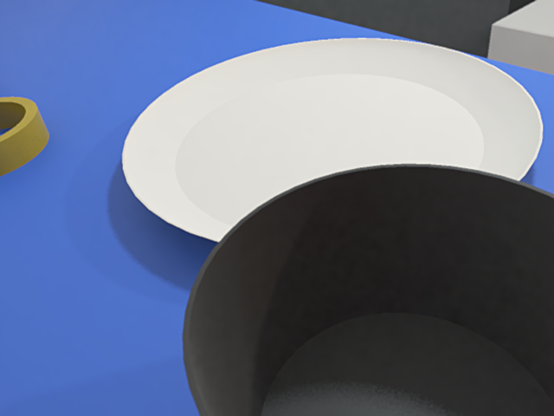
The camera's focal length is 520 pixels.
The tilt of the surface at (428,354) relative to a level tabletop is 0°.
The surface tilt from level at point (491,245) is 84°.
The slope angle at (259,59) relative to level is 39°.
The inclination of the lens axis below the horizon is 38°.
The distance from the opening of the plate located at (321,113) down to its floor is 19 mm.
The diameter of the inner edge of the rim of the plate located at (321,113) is 260 mm.
